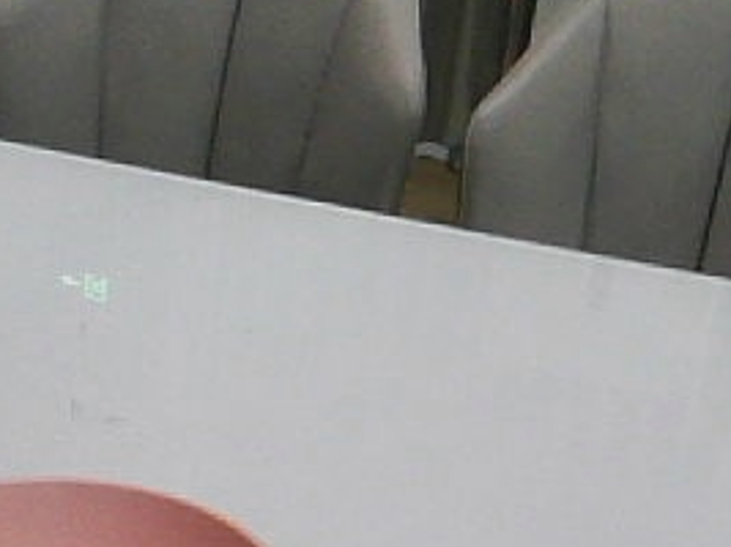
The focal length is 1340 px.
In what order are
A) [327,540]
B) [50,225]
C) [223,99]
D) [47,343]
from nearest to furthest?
[327,540] < [47,343] < [50,225] < [223,99]

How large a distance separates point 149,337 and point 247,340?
51 mm

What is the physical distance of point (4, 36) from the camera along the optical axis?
142.6cm

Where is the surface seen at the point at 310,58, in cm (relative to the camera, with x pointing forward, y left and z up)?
(144.9, 5.8, 22.7)

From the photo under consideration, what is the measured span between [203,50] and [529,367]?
880 millimetres

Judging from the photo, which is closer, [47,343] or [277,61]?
[47,343]

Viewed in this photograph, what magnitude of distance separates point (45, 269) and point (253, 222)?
0.17 m

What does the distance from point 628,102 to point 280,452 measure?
2.826 feet

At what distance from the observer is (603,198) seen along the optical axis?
1.36 metres

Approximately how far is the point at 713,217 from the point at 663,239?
0.173 feet

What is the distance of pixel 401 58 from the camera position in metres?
1.37

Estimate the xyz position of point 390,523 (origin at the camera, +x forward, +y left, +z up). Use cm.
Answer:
(54.0, -1.0, -10.1)

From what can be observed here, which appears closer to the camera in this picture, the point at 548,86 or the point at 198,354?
the point at 198,354

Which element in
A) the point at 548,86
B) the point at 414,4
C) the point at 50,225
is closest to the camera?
the point at 50,225

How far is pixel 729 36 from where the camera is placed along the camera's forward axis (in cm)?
136.1

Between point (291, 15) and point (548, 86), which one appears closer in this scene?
point (548, 86)

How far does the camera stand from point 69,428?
1.913 feet

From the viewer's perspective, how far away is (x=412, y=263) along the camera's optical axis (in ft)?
2.81

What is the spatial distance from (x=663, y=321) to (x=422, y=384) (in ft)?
0.67

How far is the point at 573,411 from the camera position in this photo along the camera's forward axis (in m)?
0.67

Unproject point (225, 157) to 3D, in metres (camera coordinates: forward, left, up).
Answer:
(1.509, 0.155, 0.129)

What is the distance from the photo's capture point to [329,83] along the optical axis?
1424 mm

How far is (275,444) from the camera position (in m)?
0.59
